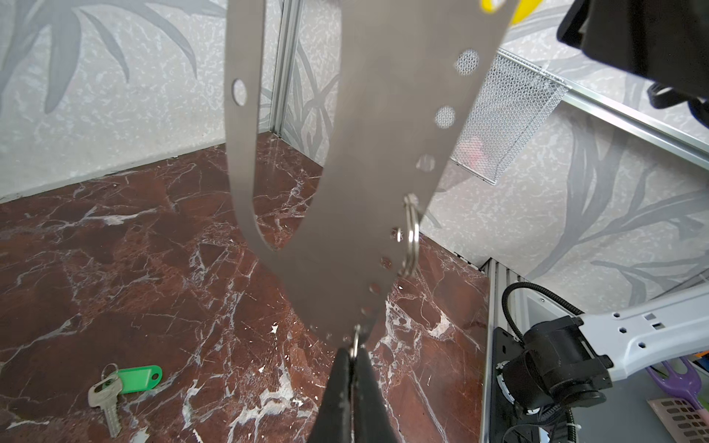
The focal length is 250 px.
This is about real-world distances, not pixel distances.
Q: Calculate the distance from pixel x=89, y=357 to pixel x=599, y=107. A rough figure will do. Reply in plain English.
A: Straight line: 81 cm.
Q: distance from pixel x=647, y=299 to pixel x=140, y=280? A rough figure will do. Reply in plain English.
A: Approximately 96 cm.
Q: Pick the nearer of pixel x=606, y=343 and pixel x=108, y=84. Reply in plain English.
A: Pixel x=606, y=343 is closer.
